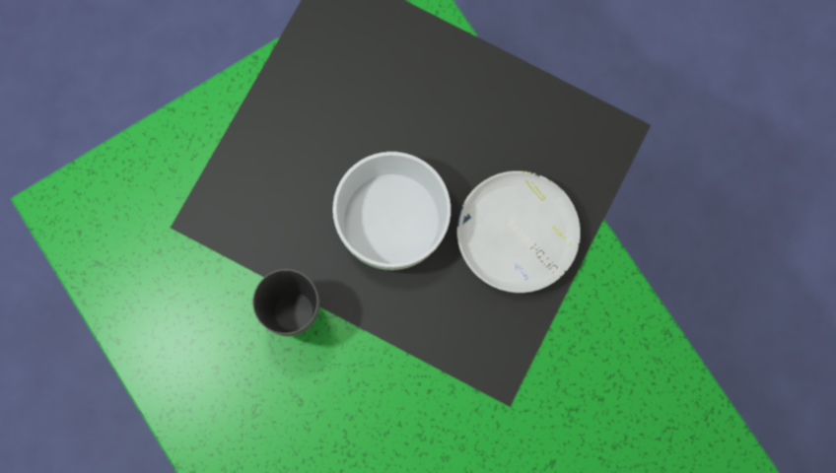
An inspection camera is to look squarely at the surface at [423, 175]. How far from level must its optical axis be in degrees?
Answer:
6
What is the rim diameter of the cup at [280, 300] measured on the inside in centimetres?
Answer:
6
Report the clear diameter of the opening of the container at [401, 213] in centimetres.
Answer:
11
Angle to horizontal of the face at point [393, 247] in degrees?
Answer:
0
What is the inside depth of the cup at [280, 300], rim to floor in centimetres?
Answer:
10
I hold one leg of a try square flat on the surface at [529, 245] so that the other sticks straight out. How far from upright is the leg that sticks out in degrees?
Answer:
0
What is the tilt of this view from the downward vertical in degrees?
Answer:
10
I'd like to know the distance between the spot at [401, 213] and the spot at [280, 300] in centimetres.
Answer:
16
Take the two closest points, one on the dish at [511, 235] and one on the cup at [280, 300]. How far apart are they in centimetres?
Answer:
16
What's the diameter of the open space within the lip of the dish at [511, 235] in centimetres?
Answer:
13
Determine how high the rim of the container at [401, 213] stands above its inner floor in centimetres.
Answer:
6
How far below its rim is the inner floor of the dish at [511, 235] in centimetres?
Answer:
2
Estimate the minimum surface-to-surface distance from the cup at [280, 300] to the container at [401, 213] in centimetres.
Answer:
5
